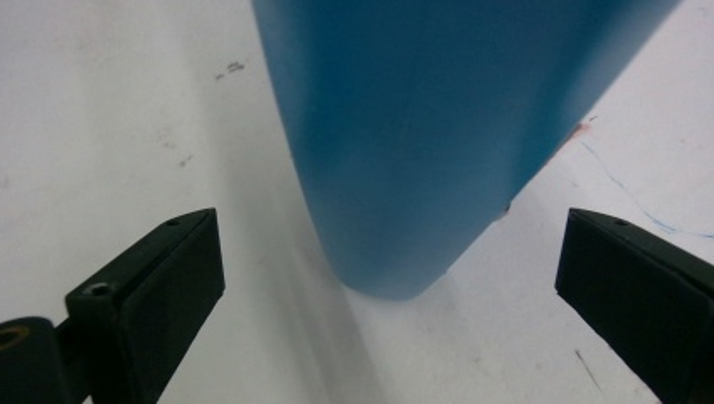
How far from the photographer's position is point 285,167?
175mm

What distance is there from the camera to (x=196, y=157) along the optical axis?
178 millimetres

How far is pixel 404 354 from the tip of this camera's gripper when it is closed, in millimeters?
64

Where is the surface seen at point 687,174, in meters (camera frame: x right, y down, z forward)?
(0.154, -0.013, 0.169)

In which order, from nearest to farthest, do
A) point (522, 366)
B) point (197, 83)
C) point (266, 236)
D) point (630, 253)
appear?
point (630, 253) < point (522, 366) < point (266, 236) < point (197, 83)

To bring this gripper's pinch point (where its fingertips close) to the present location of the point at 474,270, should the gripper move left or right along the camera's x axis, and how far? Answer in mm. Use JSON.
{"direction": "right", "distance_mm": 41}

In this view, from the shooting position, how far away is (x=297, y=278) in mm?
156

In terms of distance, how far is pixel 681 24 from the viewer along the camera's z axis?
200mm

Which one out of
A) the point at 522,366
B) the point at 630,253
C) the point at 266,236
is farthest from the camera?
the point at 266,236

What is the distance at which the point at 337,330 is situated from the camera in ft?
0.486

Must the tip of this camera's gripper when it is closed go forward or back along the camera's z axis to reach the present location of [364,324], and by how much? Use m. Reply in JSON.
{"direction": "forward", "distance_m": 0.037}

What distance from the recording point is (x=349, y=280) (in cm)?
14.3

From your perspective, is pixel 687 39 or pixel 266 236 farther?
pixel 687 39

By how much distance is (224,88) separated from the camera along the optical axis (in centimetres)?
19.2

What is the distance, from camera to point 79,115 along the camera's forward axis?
0.188m

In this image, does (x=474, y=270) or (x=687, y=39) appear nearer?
(x=474, y=270)

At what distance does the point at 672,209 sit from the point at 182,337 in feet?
0.655

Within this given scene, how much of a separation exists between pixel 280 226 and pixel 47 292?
0.103 meters

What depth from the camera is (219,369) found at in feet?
0.473

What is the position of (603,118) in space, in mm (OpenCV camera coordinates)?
(123, -41, 181)

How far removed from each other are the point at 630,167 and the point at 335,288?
14.8cm

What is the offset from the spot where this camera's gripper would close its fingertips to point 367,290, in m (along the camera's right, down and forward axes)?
(-0.004, 0.029, 0.033)

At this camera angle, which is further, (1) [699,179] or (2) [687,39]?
(2) [687,39]

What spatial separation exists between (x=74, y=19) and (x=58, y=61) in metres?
0.031

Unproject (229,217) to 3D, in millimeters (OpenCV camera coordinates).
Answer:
(-58, 8, 167)

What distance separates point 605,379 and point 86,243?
0.735 ft
